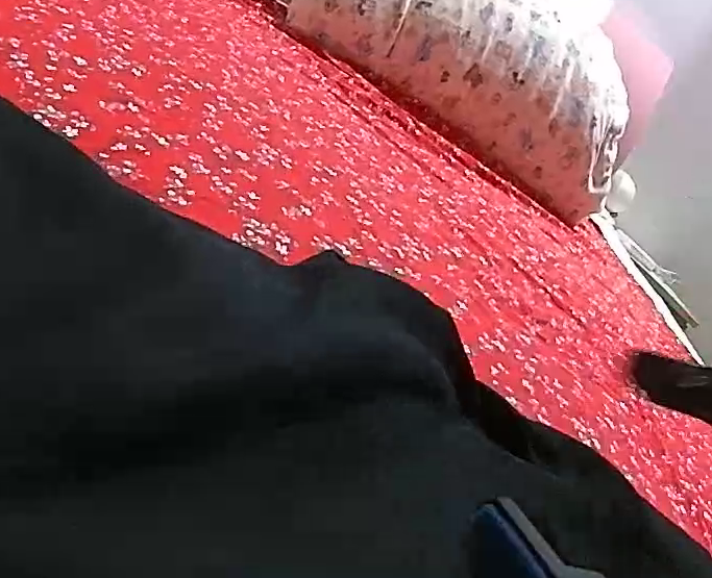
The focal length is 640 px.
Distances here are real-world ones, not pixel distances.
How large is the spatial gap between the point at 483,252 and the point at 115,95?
404 millimetres

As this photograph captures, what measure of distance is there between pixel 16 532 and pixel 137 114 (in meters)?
0.312

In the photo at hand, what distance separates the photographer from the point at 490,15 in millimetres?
1074

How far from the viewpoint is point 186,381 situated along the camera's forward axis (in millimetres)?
158

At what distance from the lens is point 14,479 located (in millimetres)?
117

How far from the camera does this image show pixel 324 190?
47.6 cm

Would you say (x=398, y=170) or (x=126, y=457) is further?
(x=398, y=170)

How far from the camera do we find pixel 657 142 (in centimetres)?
197.5

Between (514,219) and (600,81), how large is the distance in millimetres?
453

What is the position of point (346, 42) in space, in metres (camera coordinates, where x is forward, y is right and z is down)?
(1.046, -0.001, -0.421)

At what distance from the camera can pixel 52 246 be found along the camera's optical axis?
0.526ft

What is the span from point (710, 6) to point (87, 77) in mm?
2182

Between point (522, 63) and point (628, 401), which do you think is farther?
point (522, 63)

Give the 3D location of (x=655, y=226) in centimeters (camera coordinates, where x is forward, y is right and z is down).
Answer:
(209.5, 107.2, -22.8)

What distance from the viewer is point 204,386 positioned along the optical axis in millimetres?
161

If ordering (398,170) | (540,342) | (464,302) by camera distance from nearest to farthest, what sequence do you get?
(464,302), (540,342), (398,170)

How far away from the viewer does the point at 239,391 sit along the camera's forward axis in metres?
0.170
